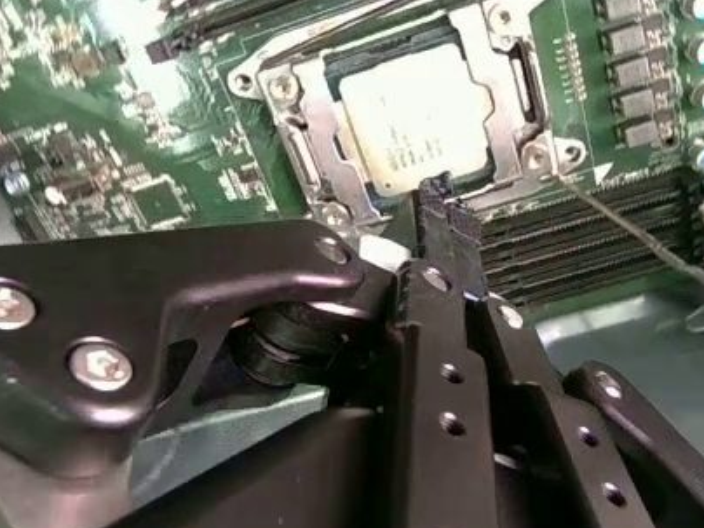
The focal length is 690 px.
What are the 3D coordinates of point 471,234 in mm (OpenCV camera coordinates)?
(27, -7, 154)

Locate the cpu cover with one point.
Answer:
(302,131)

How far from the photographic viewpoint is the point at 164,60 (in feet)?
0.712

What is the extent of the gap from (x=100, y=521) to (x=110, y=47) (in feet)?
0.592

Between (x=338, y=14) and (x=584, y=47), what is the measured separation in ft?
0.250

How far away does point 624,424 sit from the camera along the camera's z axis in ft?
0.350

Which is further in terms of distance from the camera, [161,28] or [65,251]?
[161,28]

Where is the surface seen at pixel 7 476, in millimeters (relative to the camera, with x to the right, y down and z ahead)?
(-33, 21, 67)

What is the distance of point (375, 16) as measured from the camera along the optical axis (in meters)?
0.207

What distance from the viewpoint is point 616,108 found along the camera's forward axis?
21.7 centimetres

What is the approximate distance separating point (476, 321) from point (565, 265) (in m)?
0.133

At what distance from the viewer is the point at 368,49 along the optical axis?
0.687 feet

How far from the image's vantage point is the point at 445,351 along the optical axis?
0.098 m

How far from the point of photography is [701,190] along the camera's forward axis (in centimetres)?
21.8

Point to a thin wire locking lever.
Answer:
(628, 229)

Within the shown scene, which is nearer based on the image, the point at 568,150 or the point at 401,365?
the point at 401,365

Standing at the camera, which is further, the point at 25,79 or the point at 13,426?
the point at 25,79

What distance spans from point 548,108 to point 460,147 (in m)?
0.029

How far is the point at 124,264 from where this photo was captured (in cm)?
8.7
